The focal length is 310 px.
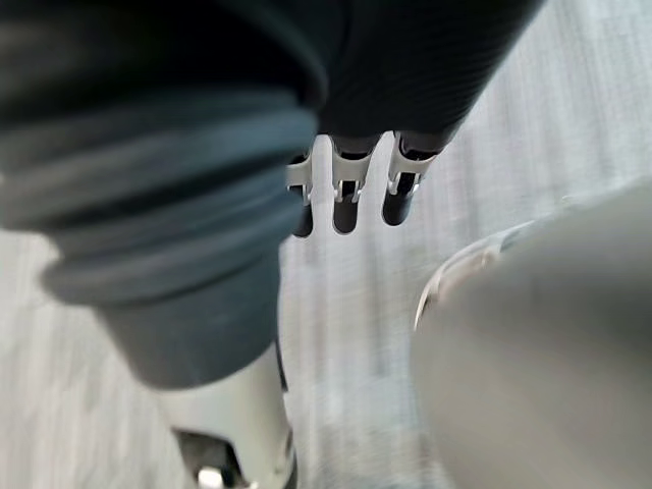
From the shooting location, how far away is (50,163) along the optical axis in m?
0.043

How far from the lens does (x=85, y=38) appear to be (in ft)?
0.108

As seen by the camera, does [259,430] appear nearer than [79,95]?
No

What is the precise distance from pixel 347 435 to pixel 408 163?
1.823 feet

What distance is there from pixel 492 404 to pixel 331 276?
415 mm

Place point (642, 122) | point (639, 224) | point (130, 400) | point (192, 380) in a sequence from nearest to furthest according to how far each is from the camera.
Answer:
1. point (192, 380)
2. point (639, 224)
3. point (642, 122)
4. point (130, 400)

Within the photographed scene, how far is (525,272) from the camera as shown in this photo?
186 mm

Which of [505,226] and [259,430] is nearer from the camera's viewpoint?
[259,430]

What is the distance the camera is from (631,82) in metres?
0.467

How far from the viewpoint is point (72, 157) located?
0.043 m

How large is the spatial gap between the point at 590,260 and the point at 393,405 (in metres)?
0.443

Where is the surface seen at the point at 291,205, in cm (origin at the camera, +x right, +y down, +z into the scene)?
(-0.6, -1.1, 6.6)

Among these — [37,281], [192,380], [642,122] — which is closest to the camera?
[192,380]

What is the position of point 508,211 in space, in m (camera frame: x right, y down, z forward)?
(0.313, -0.074, 0.508)

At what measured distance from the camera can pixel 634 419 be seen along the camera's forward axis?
0.479ft

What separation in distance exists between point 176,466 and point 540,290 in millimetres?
802

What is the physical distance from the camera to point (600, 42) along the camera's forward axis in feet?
1.599

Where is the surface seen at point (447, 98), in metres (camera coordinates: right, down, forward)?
(0.032, -0.040, 0.078)

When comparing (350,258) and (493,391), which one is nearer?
(493,391)

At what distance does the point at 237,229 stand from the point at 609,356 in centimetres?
18.3

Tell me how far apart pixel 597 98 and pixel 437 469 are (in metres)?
0.645

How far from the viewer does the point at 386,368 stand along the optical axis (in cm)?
54.4

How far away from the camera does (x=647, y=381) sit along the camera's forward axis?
0.137 meters
